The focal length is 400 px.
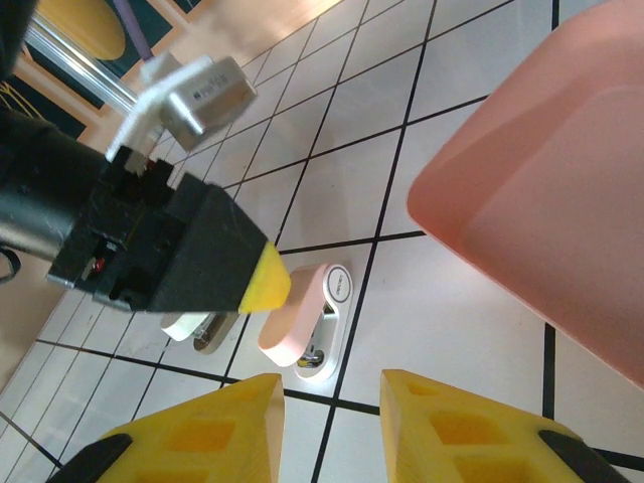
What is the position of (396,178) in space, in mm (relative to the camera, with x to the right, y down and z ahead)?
(51, -45, 269)

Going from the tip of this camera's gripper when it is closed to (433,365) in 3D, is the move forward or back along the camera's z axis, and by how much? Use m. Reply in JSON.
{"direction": "forward", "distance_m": 0.090}

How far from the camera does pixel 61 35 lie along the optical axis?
727 mm

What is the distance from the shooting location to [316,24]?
547 mm

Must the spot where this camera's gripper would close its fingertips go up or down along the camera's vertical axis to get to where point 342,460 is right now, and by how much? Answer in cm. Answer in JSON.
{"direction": "down", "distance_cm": 6.7}

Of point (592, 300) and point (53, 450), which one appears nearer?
point (592, 300)

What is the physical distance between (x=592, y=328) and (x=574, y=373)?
0.060ft

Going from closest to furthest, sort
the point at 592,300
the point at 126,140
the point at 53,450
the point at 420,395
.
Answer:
the point at 420,395, the point at 592,300, the point at 126,140, the point at 53,450

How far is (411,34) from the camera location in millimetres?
362

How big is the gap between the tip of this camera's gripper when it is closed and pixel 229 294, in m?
0.091

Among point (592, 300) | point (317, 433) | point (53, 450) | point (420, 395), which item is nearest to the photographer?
point (420, 395)

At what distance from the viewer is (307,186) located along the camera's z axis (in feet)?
1.107

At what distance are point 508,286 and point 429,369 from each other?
0.172ft

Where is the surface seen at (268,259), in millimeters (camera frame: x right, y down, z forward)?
(-25, 6, 183)

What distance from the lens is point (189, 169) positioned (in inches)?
22.19

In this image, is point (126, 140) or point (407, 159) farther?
point (407, 159)

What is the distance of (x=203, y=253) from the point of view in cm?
16.8

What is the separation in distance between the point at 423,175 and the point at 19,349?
73.3cm

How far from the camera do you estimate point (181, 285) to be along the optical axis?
164mm

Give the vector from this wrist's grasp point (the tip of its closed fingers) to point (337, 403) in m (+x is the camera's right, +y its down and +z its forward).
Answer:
(0.006, 0.047, 0.112)

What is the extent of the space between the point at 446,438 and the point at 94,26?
0.868 meters

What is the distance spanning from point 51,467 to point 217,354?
0.733ft

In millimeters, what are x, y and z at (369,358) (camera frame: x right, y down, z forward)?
(25, 59, 207)

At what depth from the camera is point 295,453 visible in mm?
205

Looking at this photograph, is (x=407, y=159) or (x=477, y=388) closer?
(x=477, y=388)

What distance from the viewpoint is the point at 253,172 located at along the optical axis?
0.423 meters

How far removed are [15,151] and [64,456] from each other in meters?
0.323
